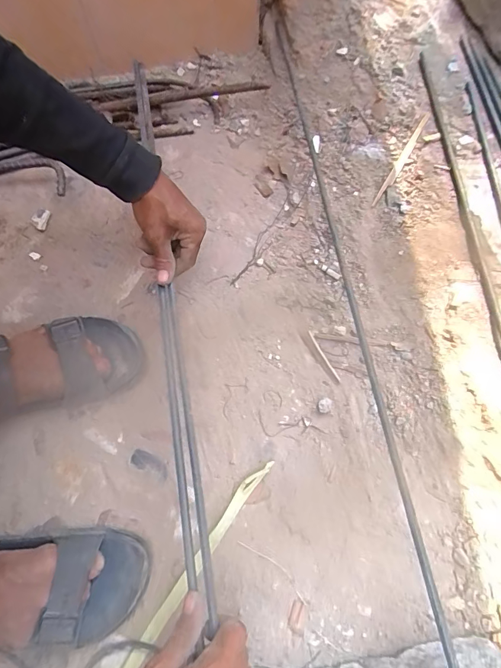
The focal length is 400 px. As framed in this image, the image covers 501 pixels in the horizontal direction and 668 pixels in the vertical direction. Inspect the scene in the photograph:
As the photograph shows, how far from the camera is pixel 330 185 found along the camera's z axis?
1.970 feet

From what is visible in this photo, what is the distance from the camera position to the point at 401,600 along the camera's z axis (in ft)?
1.430

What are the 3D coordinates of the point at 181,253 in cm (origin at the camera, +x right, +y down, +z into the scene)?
(-8.0, -9.3, 46.1)

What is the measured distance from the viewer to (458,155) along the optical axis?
1.860 ft

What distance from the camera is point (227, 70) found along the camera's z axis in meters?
0.678

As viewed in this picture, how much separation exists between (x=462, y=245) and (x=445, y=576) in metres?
0.404

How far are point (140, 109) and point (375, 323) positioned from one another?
46.2 cm

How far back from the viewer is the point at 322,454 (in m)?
0.486

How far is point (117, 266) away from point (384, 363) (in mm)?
395

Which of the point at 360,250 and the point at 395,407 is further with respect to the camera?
the point at 360,250

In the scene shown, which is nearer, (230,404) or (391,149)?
(230,404)

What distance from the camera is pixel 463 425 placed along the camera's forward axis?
46.7 cm

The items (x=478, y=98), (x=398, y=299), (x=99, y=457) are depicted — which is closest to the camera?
(x=99, y=457)

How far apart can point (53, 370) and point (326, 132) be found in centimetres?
52.4

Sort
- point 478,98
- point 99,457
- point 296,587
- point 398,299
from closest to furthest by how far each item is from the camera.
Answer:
1. point 296,587
2. point 99,457
3. point 398,299
4. point 478,98

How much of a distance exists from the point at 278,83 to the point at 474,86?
0.300 meters

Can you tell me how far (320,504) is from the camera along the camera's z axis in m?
0.468

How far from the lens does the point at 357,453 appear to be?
1.590 ft

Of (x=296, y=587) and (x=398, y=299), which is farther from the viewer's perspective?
(x=398, y=299)

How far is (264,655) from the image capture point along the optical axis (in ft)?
1.368

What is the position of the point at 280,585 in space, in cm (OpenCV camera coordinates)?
(3.4, 27.8, 43.7)

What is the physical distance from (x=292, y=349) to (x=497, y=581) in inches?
13.48

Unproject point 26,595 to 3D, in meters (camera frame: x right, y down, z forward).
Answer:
(-0.214, 0.250, 0.379)
